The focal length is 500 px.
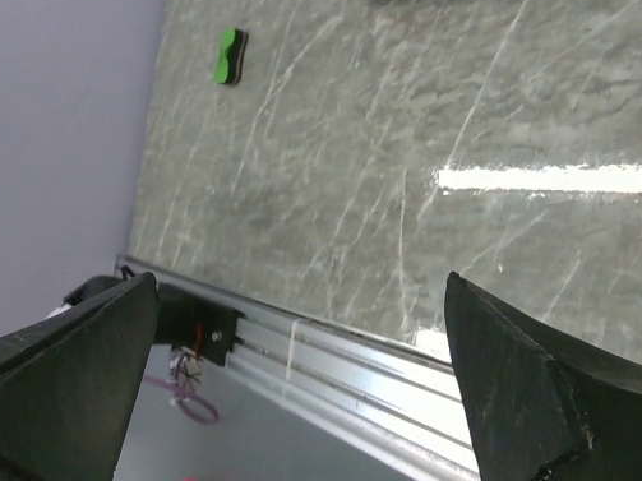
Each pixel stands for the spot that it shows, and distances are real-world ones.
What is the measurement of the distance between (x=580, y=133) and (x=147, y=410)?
0.681m

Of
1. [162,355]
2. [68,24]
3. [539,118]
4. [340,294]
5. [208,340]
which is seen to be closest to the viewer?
[539,118]

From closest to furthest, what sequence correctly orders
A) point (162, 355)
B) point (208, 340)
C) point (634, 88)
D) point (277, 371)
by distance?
point (634, 88) → point (277, 371) → point (208, 340) → point (162, 355)

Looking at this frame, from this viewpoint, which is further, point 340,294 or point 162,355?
point 162,355

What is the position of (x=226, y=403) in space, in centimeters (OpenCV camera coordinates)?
(-11.2, 19.3, 59.7)

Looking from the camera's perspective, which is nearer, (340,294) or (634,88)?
(634,88)

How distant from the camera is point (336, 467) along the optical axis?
46.1cm

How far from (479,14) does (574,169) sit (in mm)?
155

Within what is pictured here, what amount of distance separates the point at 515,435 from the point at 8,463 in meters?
0.088

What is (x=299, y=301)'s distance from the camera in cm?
52.3

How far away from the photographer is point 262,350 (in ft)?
1.827

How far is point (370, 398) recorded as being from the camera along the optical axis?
43.8 centimetres

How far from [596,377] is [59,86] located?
0.899m

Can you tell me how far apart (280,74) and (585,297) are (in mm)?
415

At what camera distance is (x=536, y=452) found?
0.086 m

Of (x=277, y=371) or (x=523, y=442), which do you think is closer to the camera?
(x=523, y=442)

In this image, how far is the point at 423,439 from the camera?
0.396 m

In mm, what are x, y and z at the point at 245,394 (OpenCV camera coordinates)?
(-85, 174, 571)

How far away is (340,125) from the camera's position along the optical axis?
19.81 inches

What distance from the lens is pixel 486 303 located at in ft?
0.378

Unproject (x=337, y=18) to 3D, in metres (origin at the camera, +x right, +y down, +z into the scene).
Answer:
(0.017, -0.235, 0.521)

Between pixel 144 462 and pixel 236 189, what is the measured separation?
1.417 ft

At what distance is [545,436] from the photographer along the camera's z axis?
0.082 m
